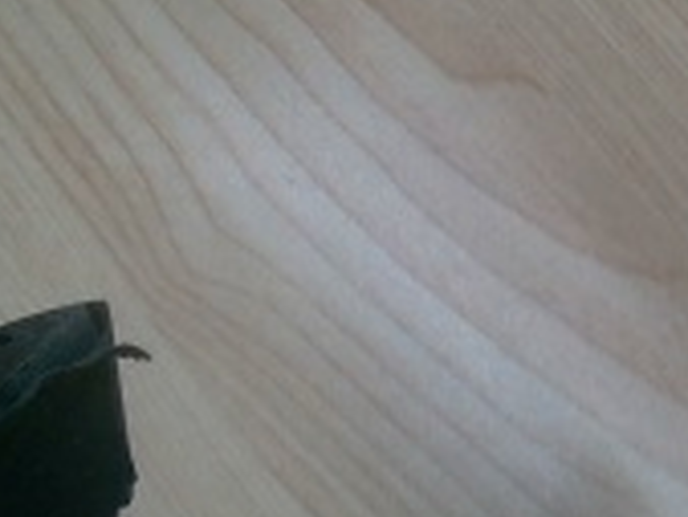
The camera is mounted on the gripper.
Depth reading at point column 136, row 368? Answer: 155 mm
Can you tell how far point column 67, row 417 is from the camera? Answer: 82 mm
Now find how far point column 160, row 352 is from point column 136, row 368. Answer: 5 mm
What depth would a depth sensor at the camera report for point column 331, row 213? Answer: 164 mm
